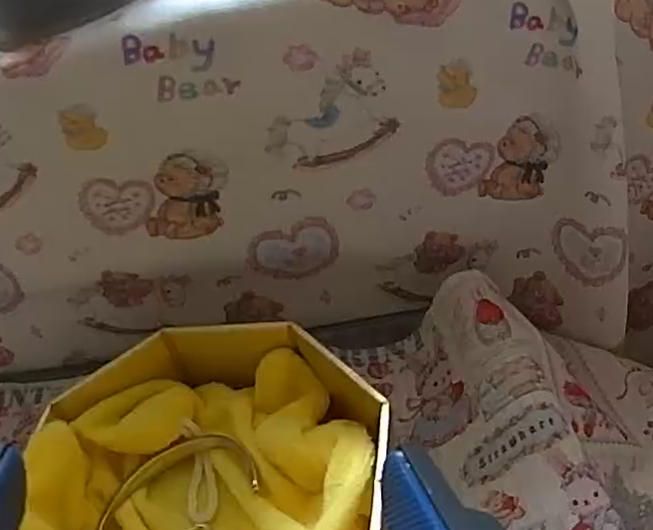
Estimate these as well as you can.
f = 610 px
> Which is closest to the camera between point column 397, row 218 and point column 216, row 73?
point column 216, row 73
> Need to know the nearer one: point column 375, row 518 or point column 104, row 406.
point column 375, row 518
> How much greater is the camera distance to point column 472, row 356 than to point column 581, row 467?
4.3 cm
> Looking at this photo, what's the depth of point column 110, row 48?
18.0 cm
> how far is point column 397, row 218 from point column 104, row 406 in real life
13.2 cm
> Next, the distance between point column 375, row 518 and point column 472, row 356.
8.9 cm
> For the log: distance between point column 110, row 48 and point column 216, row 73?
3.6 cm
